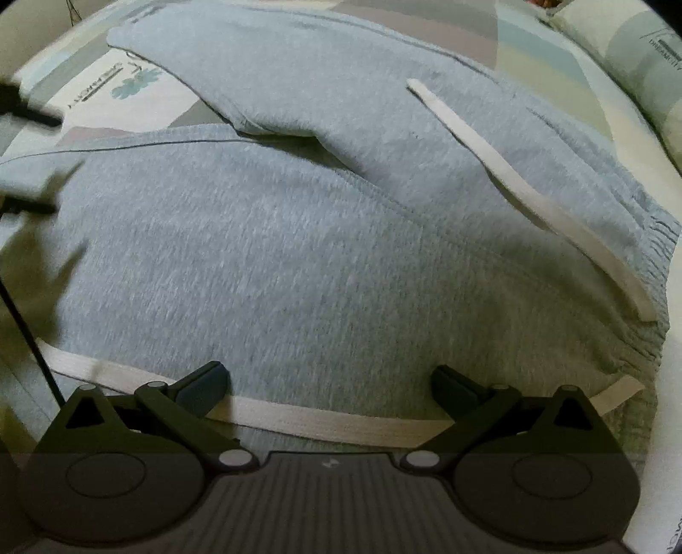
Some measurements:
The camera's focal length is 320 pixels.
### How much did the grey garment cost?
Can't tell from the photo

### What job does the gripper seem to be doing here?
Handling or folding clothing

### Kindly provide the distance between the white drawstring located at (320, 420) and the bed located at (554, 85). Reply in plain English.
They're about 45.1 centimeters apart.

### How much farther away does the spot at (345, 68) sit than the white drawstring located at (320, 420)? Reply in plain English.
By about 10.5 centimeters.

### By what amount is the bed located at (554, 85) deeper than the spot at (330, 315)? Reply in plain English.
My estimate is 12.5 centimeters.

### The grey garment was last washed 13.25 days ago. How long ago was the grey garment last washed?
The grey garment was last washed 13.25 days ago.

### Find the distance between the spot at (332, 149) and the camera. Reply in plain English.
Approximately 17.7 centimeters.

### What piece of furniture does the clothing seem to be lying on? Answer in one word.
Bed

